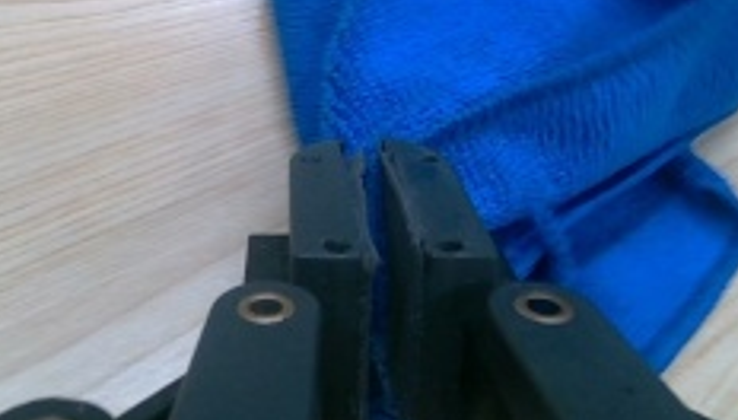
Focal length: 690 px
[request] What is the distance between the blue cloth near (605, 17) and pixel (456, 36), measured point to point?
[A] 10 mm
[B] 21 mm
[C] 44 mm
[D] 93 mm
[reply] C
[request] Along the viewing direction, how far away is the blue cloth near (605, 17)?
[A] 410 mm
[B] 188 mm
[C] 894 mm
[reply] B
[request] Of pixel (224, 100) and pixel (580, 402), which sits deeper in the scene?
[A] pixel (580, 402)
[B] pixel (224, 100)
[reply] B
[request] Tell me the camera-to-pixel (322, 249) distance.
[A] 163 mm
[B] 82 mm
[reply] B
